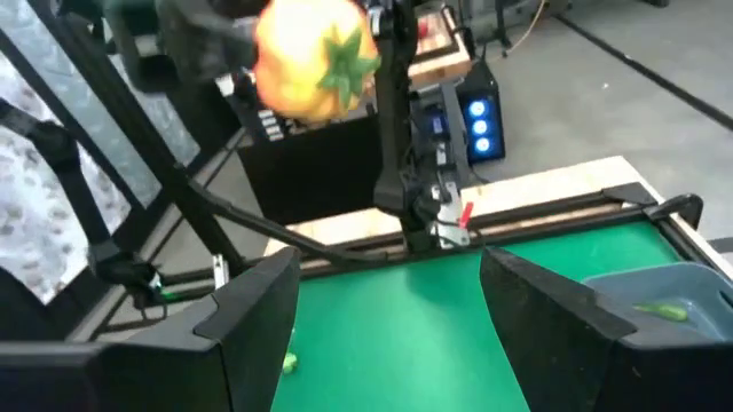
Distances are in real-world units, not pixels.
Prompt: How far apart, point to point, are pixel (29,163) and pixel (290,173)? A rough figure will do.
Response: About 1.5m.

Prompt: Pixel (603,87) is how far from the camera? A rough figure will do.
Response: About 2.6m.

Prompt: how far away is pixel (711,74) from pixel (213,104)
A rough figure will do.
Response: About 3.9m.

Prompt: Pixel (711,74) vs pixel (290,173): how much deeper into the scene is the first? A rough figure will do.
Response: About 0.5m.

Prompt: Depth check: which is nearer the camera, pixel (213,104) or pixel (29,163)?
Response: Pixel (29,163).

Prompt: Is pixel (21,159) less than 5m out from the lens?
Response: Yes.

